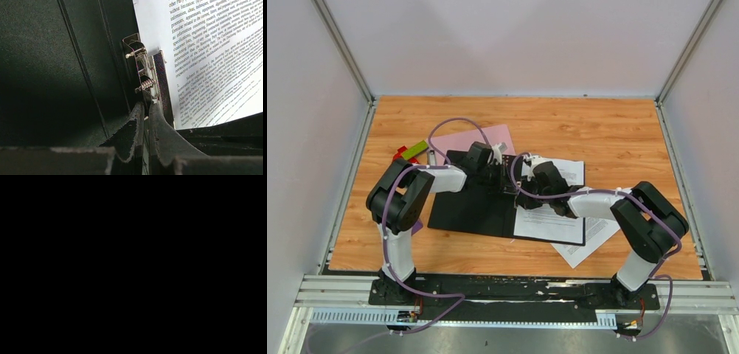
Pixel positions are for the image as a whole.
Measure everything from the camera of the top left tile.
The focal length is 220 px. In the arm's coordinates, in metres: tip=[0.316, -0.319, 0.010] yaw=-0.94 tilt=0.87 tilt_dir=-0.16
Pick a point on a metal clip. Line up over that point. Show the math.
Metal clip: pixel (144, 72)
Spot straight below the gripper: (140, 104)
Error right in the picture ≈ 0.001 m
Error up in the picture ≈ 0.024 m
Picture right, in the arm's axes = (cos(yaw), sin(yaw)) = (cos(-0.94), sin(-0.94)) = (0.590, -0.808)
Picture up, in the arm's axes = (-sin(yaw), cos(yaw)) = (0.808, 0.590)
Move = error right · picture right + error up · picture up = 0.001 · (0.590, -0.808) + 0.024 · (0.808, 0.590) = (0.020, 0.013) m
New position = tip + move = (0.316, -0.319) + (0.020, 0.013) = (0.336, -0.306) m
Length of the move = √(0.020² + 0.013²) = 0.024 m
Lined up to begin with (within 0.02 m)? 0.024 ≥ 0.02, so no
